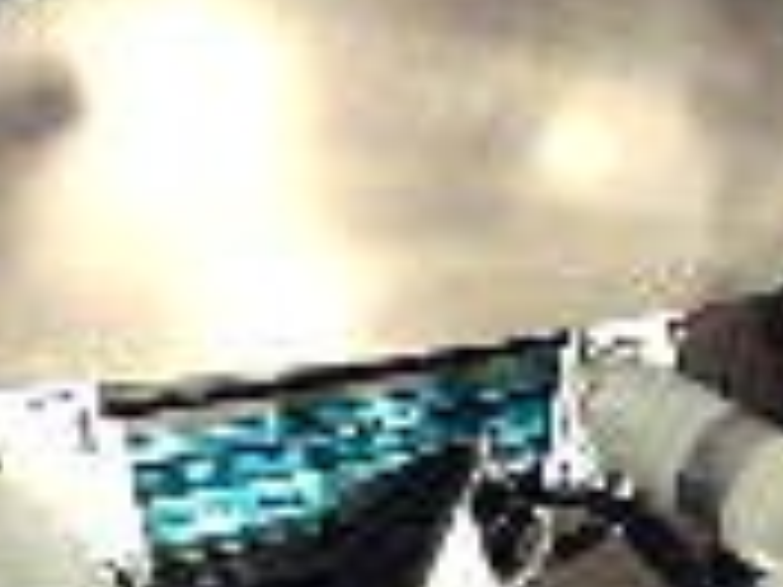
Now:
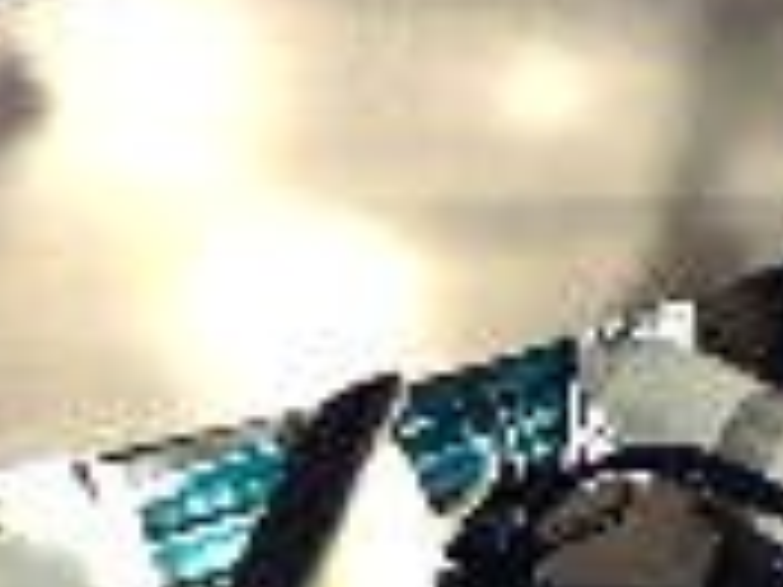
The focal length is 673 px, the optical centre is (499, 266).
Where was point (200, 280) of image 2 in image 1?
[205, 236]
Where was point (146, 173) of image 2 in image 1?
[167, 137]
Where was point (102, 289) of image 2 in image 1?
[119, 233]
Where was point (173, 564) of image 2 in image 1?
[162, 527]
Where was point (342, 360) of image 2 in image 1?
[327, 327]
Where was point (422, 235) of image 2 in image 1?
[407, 220]
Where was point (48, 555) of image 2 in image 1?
[46, 502]
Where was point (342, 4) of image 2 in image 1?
[345, 9]
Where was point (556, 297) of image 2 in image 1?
[533, 295]
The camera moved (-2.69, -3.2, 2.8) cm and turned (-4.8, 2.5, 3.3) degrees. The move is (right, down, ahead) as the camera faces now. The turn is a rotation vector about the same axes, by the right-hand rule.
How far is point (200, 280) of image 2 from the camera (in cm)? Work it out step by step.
Match in image 1: (205, 236)
Lens distortion: too large to triangulate
Estimated depth ≈ 23.1 cm
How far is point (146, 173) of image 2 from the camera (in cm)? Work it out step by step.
Match in image 1: (167, 137)
Lens distortion: too large to triangulate
Estimated depth ≈ 20.7 cm
